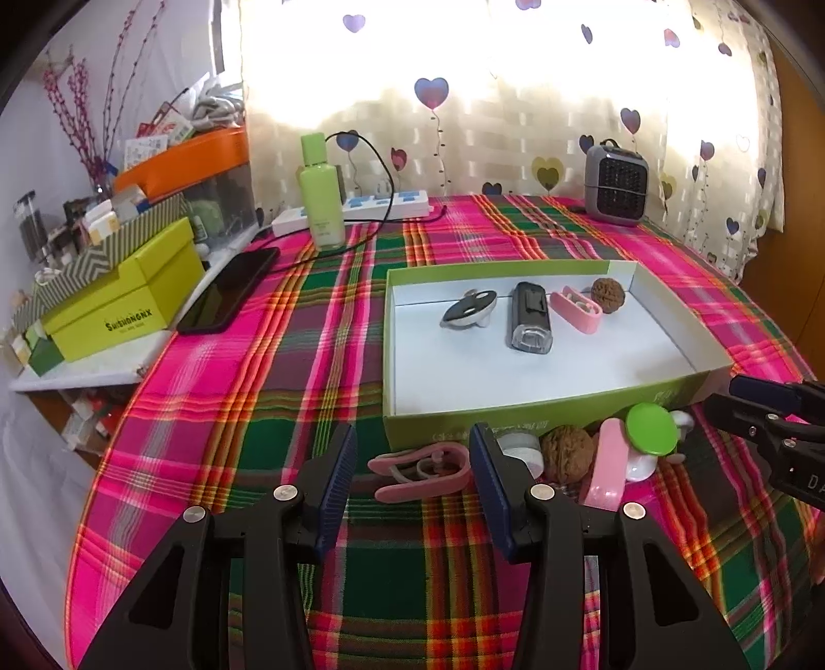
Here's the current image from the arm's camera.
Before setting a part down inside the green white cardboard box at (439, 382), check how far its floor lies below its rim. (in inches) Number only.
1.4
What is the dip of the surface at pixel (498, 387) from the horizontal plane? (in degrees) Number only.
0
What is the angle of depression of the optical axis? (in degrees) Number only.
39
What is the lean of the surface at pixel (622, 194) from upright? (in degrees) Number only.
8
